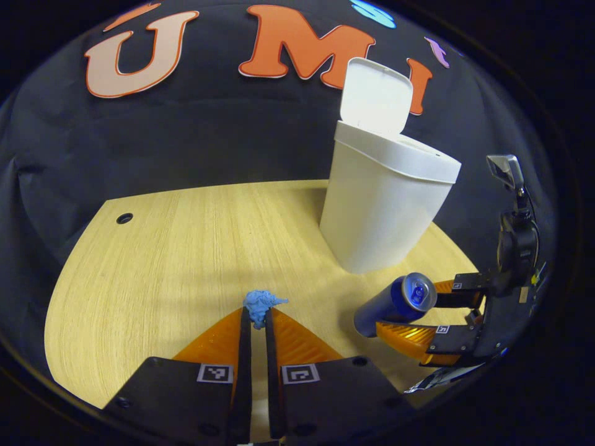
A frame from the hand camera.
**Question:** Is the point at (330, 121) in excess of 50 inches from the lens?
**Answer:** No

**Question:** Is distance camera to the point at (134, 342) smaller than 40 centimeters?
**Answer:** Yes

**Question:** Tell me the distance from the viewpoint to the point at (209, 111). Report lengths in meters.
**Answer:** 0.410 meters

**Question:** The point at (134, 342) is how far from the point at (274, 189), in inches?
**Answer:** 23.4 inches

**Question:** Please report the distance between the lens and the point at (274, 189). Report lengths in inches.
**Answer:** 24.8 inches

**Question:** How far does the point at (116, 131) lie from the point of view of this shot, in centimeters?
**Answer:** 30.4 centimeters

